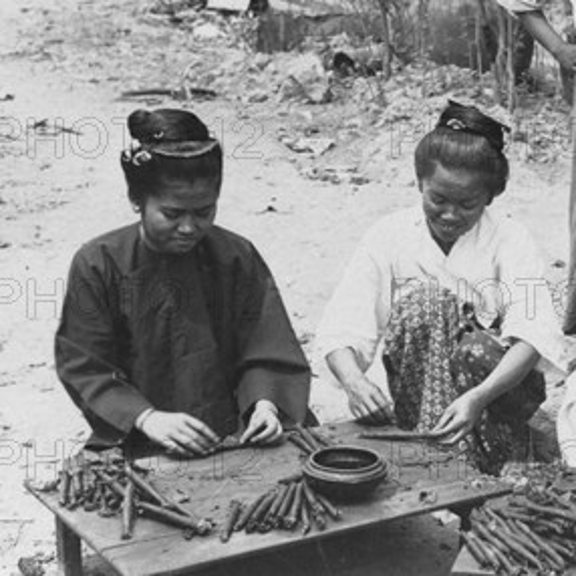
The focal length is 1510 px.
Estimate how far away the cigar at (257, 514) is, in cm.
386.5
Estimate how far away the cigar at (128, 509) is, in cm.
387.1
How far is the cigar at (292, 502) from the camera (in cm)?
389.5
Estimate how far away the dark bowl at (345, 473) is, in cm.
400.8
